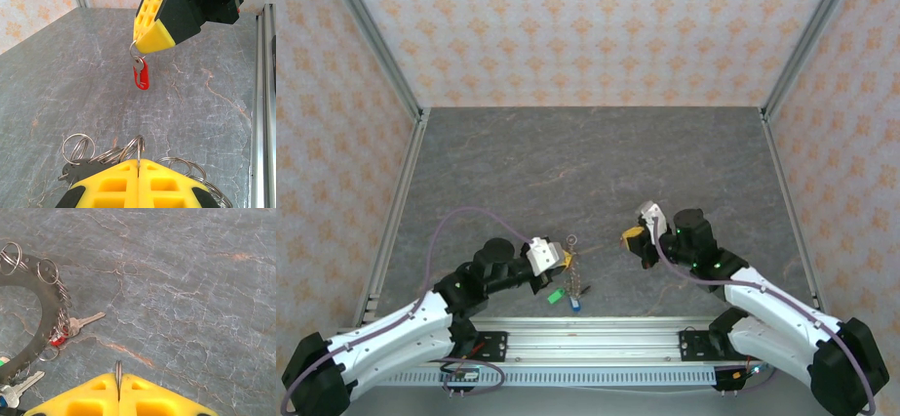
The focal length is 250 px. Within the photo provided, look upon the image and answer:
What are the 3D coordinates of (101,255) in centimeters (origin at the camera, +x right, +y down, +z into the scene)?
(-5.1, -7.8, 33.7)

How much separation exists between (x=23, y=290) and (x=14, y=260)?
6.78 inches

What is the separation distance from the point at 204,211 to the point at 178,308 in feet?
0.56

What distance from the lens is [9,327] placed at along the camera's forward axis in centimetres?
29.4

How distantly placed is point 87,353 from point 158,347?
75 mm

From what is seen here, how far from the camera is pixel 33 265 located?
179mm

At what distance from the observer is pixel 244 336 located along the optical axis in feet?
0.81

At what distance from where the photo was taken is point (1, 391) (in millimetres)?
231

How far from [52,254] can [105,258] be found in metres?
0.09

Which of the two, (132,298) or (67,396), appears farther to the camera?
(132,298)

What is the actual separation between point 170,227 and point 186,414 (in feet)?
1.04

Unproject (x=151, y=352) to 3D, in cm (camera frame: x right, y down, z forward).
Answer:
(1.3, 4.0, 25.0)

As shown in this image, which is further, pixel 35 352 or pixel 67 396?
pixel 35 352

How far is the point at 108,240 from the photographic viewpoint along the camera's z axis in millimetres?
352

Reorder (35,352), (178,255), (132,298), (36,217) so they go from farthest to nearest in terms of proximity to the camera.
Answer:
(36,217)
(178,255)
(132,298)
(35,352)

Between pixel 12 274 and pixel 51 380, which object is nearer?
pixel 12 274

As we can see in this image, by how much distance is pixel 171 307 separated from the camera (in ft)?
0.90

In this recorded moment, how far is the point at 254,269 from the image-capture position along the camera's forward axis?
0.932 ft

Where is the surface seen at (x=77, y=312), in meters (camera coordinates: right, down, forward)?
(-0.072, 0.001, 0.291)

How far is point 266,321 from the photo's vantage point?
250 mm

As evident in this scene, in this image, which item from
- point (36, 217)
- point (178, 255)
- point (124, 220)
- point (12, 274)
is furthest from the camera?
point (36, 217)

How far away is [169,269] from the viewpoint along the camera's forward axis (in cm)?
30.4

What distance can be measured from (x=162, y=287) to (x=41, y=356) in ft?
0.52
